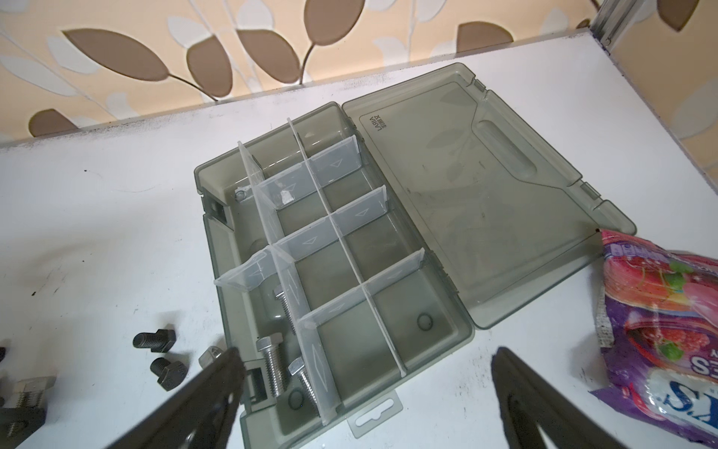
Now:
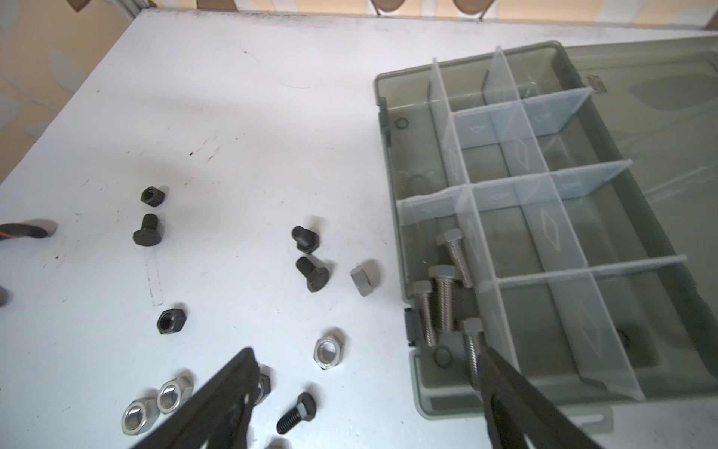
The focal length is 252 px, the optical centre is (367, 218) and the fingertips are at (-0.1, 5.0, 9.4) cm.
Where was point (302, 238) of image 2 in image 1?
[147, 342]
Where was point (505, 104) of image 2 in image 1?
[297, 165]
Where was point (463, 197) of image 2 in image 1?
[274, 255]
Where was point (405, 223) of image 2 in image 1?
[249, 289]
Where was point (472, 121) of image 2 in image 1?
[278, 185]
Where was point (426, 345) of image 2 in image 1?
[275, 395]
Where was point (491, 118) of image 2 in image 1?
[294, 178]
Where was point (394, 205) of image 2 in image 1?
[215, 284]
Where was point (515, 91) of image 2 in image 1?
[302, 153]
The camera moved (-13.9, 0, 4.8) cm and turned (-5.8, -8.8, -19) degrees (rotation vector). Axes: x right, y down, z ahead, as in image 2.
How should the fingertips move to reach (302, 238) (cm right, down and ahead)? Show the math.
In image 1: (147, 342)
Lens distortion: small
With the camera's turn undone = (147, 342) rotated by (5.8, 8.8, 19) degrees = (192, 240)
Disparity in x = 192 - 302 = -110 px
Pixels from centre = 192 - 367 = -175 px
Depth = (focal length * move right - pixels from centre * move ahead) / disparity = (252 * (-13.9) - (-175) * 4.8) / (-110) = (-3502.8 - (-840)) / (-110) = -2662.8 / (-110) = 24.2 cm
Right of the camera = (x - centre x) * depth / focal length = (302 - 367) * 24.2 / 252 = -6.2 cm
Down from the camera = (y - centre y) * depth / focal length = (238 - 218) * 24.2 / 252 = 1.9 cm
From the fingertips = (right, down, depth) - fingertips = (-6.2, 1.9, 24.2) - (-0.1, 5.0, 9.4) = (-6.1, -3.1, 14.8) cm
Between the fingers? no
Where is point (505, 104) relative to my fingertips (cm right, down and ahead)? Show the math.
In image 1: (297, 165)
Lens distortion: small
With the camera's turn undone = (297, 165) rotated by (5.8, 8.8, 19) degrees = (360, 126)
Disparity in x = 360 - 505 = -145 px
Pixels from centre = 360 - 367 = -7 px
Depth = (focal length * move right - pixels from centre * move ahead) / disparity = (252 * (-13.9) - (-7) * 4.8) / (-145) = (-3502.8 - (-33.6)) / (-145) = -3469.2 / (-145) = 23.9 cm
Right of the camera ≈ 13.1 cm
Down from the camera ≈ -10.2 cm
From the fingertips = (right, down, depth) - fingertips = (13.1, -10.2, 23.9) - (-0.1, 5.0, 9.4) = (13.2, -15.2, 14.5) cm
Between the fingers? no
